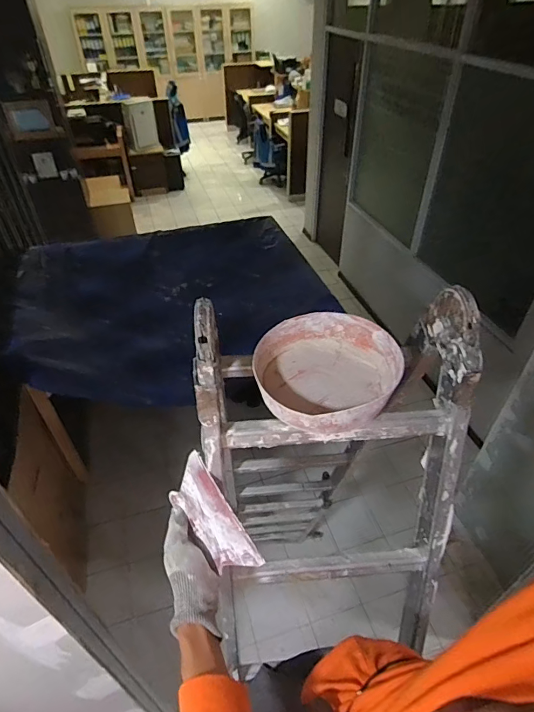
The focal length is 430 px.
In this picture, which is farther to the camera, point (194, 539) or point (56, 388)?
point (56, 388)

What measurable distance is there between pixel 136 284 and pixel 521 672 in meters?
2.754

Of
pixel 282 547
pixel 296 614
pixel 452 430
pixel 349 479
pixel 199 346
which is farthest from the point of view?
pixel 349 479

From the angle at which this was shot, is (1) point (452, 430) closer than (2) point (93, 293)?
Yes

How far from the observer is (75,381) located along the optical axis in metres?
2.396

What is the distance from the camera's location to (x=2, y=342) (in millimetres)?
2027

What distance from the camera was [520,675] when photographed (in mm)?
255

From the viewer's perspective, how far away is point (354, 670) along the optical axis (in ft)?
1.864

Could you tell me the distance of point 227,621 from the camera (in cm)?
72.5

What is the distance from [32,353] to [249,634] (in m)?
1.796

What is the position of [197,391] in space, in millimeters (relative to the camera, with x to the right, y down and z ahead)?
(-88, 45, 543)

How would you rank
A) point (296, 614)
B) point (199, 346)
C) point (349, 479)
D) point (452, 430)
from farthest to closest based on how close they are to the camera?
point (349, 479) > point (296, 614) > point (452, 430) > point (199, 346)

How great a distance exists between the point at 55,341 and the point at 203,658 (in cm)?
214.2

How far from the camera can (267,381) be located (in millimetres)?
658

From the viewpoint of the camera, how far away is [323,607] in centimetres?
229.4

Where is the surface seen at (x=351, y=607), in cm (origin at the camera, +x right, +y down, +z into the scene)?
(45.1, 133.3, 227.7)

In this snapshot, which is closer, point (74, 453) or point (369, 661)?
point (369, 661)

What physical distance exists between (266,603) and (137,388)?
142.0 cm

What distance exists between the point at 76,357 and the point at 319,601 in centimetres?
188.7

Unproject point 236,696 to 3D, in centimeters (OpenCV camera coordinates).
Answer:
(-3.5, 39.2, 49.5)

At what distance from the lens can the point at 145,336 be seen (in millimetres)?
2700

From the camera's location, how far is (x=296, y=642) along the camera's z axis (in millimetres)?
2103

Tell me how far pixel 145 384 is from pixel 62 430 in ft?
1.759
